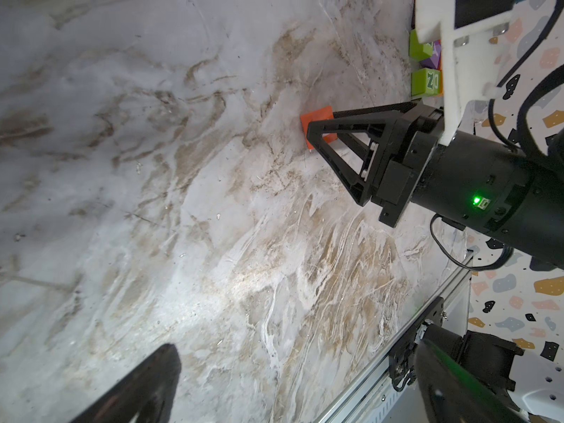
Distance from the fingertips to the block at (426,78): 0.360 m.
